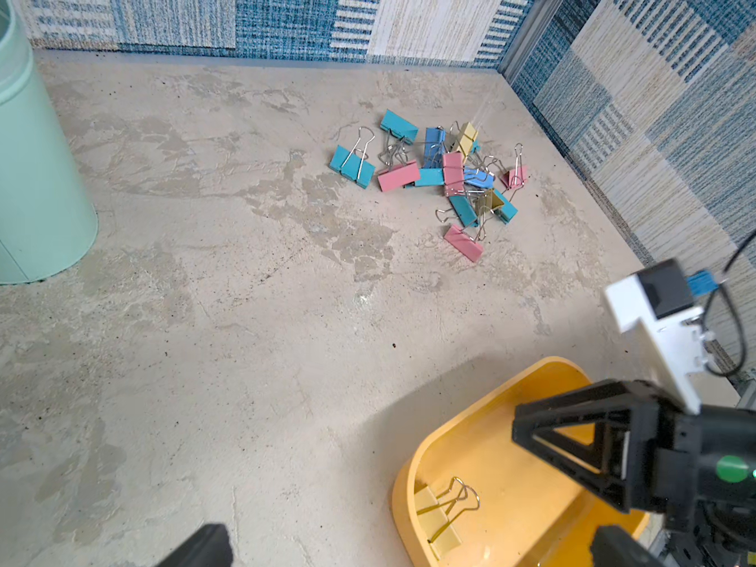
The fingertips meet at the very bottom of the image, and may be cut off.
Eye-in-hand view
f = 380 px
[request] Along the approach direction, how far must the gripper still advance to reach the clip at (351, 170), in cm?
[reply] 43.1
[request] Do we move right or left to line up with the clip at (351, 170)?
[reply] left
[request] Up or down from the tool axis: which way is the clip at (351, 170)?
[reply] up
